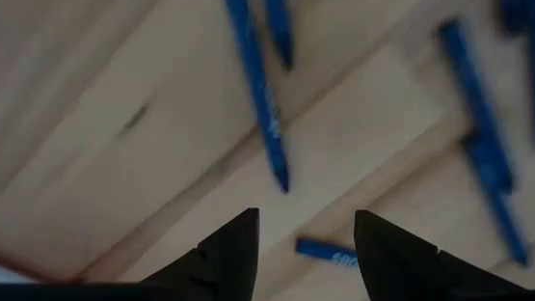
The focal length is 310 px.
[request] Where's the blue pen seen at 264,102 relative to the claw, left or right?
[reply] Left
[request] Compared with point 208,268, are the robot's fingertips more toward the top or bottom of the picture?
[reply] Top
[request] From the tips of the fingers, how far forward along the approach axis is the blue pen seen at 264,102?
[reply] 3 centimetres
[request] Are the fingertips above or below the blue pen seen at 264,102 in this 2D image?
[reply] Below
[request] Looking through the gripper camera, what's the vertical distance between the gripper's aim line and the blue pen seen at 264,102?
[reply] 4 centimetres up
